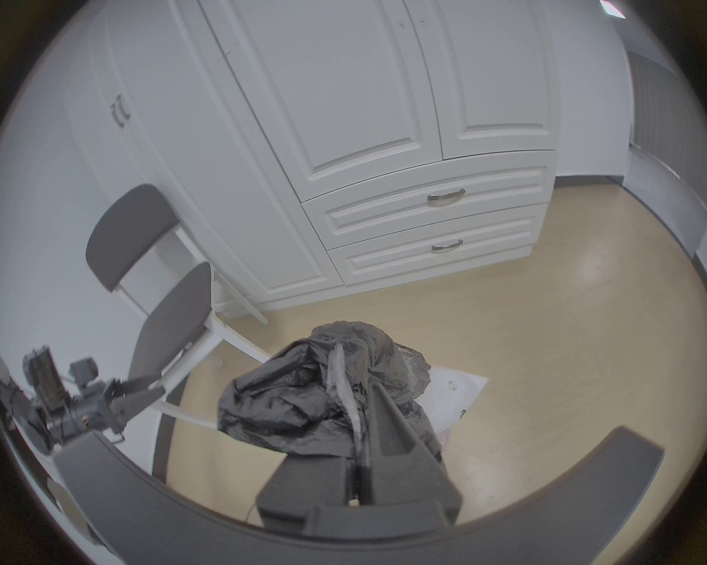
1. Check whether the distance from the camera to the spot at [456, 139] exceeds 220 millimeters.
Yes.
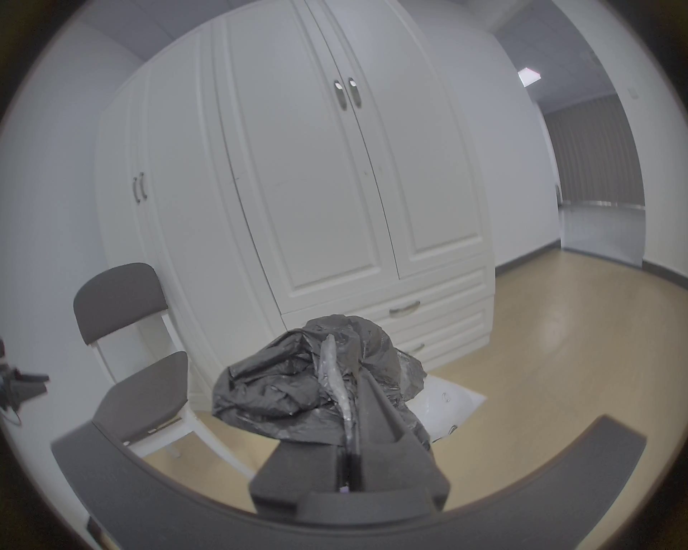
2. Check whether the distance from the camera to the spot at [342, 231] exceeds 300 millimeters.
Yes.
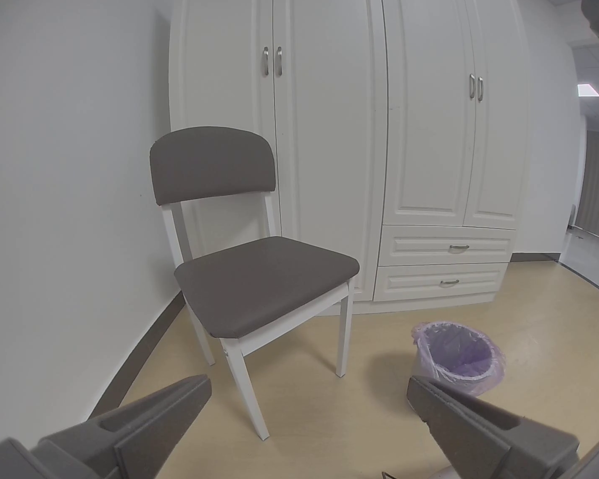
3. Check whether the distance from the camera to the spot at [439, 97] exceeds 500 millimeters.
Yes.
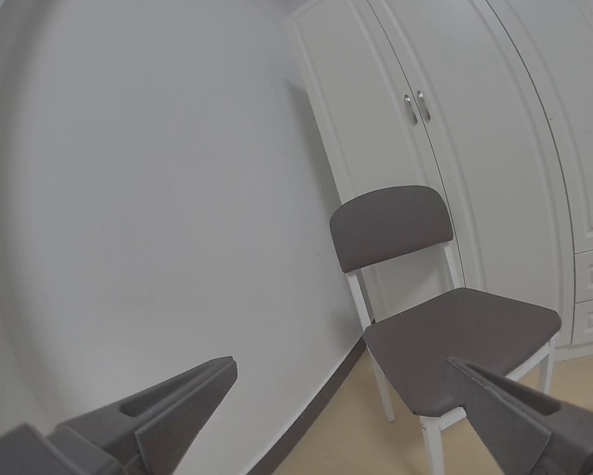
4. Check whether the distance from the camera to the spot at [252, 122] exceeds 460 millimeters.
Yes.
